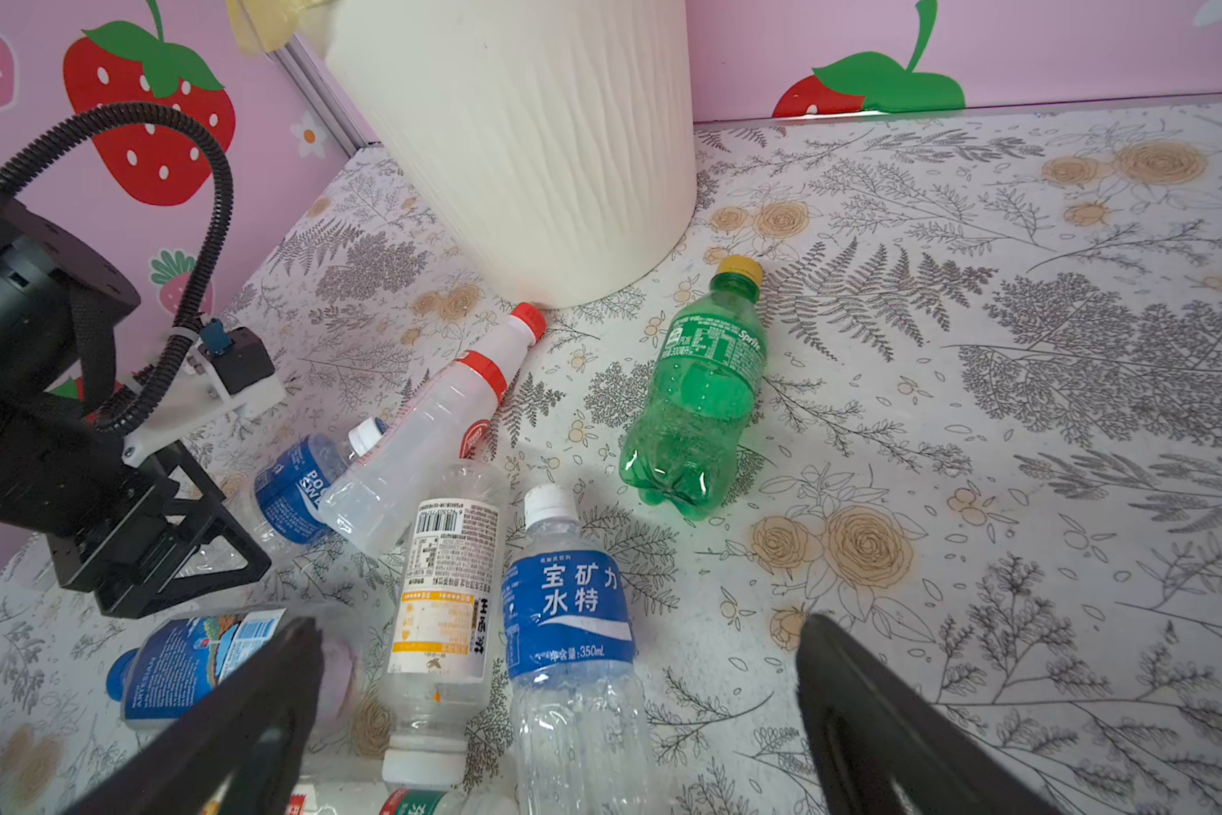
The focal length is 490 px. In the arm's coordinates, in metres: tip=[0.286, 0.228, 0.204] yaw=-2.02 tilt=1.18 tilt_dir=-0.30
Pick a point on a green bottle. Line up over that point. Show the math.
Green bottle: at (701, 396)
Spot straight below the gripper: (688, 733)
Gap right in the image ≈ 0.039 m
Gap up in the image ≈ 0.135 m
Image right, in the arm's axes = (cos(yaw), sin(yaw)) = (cos(-2.02), sin(-2.02)) = (-0.434, -0.901)
Image up, in the arm's axes = (-sin(yaw), cos(yaw)) = (0.901, -0.434)
Move = gap right * image right + gap up * image up = 0.039 * (-0.434, -0.901) + 0.135 * (0.901, -0.434) = (0.105, -0.094) m
Goal = tip + move = (0.286, 0.228) + (0.105, -0.094) = (0.391, 0.134) m
Distance to move = sqrt(0.105^2 + (-0.094)^2) = 0.141 m
Already lined up (within 0.02 m)? 0.141 >= 0.02, so no
